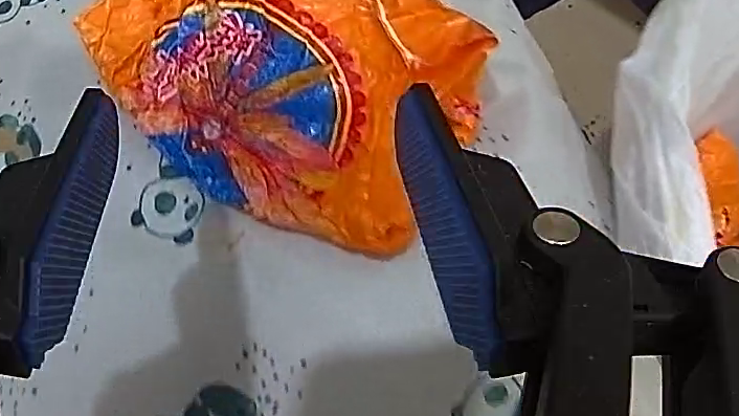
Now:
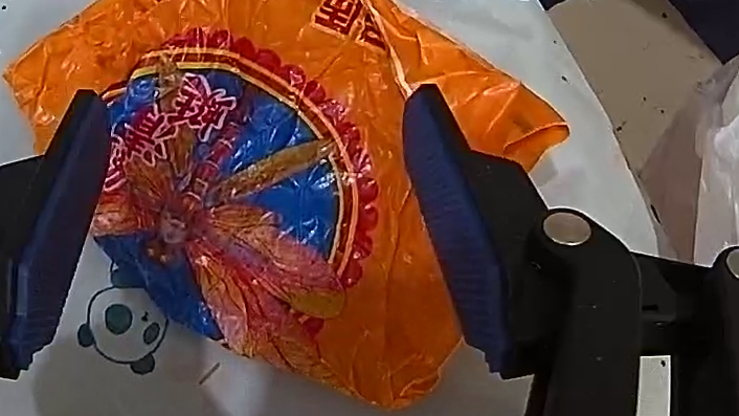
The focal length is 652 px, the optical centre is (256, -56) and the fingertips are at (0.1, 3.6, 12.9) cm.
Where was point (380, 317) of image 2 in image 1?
[365, 185]
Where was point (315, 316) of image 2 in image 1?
[318, 188]
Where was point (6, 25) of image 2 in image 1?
out of view
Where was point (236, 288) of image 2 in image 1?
[258, 170]
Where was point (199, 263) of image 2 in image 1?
[230, 154]
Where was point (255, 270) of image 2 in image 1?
[273, 159]
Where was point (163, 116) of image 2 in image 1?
[207, 43]
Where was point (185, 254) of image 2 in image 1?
[220, 147]
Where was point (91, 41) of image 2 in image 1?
out of view
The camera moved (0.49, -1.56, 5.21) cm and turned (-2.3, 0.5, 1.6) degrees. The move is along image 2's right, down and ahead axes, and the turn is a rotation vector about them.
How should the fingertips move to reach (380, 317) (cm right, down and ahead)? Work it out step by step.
Match in image 1: (365, 185)
Lens distortion: too large to triangulate
Depth by eye: about 10.6 cm
Right of the camera: about 2.3 cm
Down from the camera: about 7.0 cm
Offset = (right, down, depth) - fingertips = (2.3, 7.0, 10.6) - (0.1, 3.6, 12.9) = (2.2, 3.4, -2.3) cm
Is that point where the fingertips would close? no
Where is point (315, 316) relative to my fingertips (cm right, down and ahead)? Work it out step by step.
Match in image 1: (318, 188)
Lens distortion: too large to triangulate
Depth by eye: about 11.0 cm
Right of the camera: about 1.1 cm
Down from the camera: about 7.1 cm
Offset = (right, down, depth) - fingertips = (1.1, 7.1, 11.0) - (0.1, 3.6, 12.9) = (1.0, 3.5, -1.9) cm
Is that point where the fingertips would close? no
